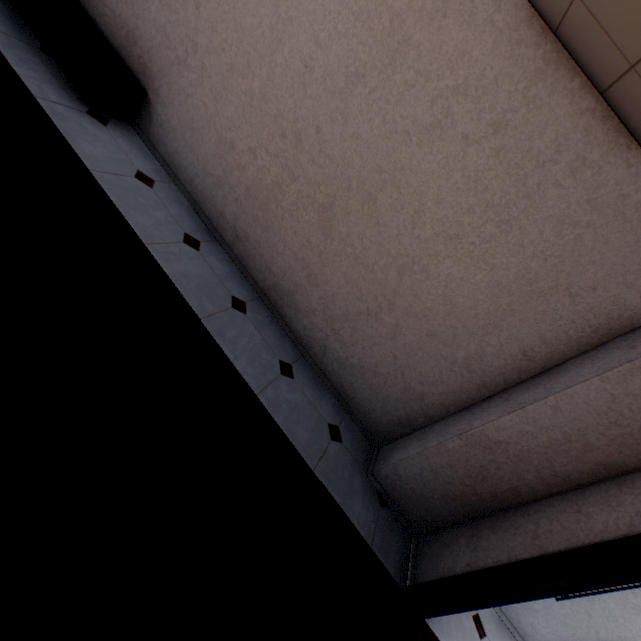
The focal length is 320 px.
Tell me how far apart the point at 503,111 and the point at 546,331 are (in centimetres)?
168

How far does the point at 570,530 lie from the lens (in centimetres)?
216

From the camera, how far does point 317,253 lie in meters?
3.06

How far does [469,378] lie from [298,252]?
195cm

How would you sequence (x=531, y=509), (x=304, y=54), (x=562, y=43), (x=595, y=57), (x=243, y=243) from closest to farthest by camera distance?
1. (x=595, y=57)
2. (x=562, y=43)
3. (x=531, y=509)
4. (x=304, y=54)
5. (x=243, y=243)

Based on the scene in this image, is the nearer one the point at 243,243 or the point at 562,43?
the point at 562,43

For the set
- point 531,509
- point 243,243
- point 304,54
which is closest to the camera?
point 531,509

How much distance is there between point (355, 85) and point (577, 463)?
336cm

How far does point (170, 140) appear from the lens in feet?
10.9

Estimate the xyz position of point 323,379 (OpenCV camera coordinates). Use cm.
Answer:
(3, 62, 338)

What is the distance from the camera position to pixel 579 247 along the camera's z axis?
2346 millimetres

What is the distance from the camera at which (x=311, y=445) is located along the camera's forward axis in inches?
106

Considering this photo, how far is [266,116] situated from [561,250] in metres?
2.69

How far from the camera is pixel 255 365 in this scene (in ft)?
9.00

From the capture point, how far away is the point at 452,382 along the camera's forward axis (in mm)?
2920

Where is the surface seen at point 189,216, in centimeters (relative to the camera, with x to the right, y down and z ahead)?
(-133, -105, 326)

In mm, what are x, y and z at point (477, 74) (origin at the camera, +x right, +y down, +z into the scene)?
(1125, -1765, 2301)

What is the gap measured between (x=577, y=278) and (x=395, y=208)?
147 centimetres

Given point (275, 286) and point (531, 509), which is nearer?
point (531, 509)

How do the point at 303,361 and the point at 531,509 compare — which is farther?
the point at 303,361

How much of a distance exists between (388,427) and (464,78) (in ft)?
9.90

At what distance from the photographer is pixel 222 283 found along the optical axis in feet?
9.97

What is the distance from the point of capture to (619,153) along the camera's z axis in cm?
214
